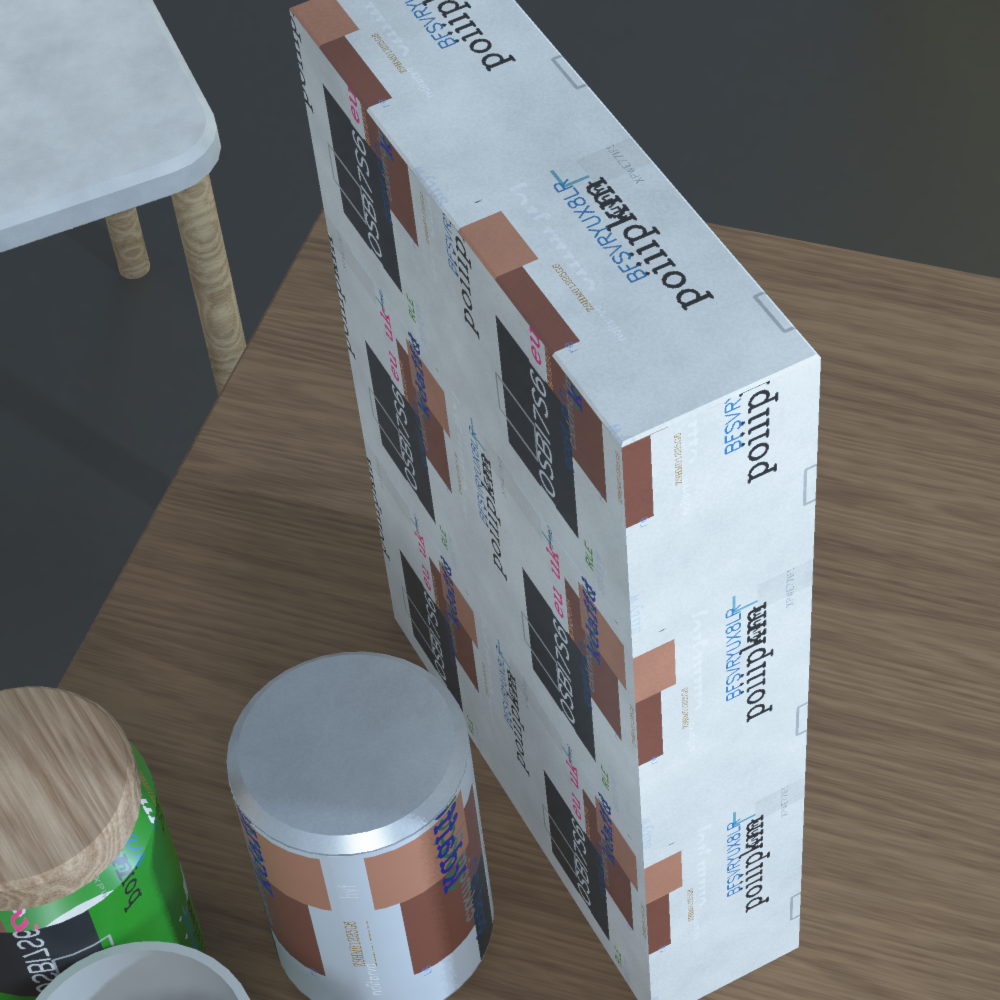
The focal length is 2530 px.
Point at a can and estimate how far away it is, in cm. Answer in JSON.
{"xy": [364, 828], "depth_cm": 74.5}
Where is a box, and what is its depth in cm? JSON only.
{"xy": [578, 472], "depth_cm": 64.0}
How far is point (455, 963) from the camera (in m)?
0.815
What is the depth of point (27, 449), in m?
2.130
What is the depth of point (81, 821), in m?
0.744
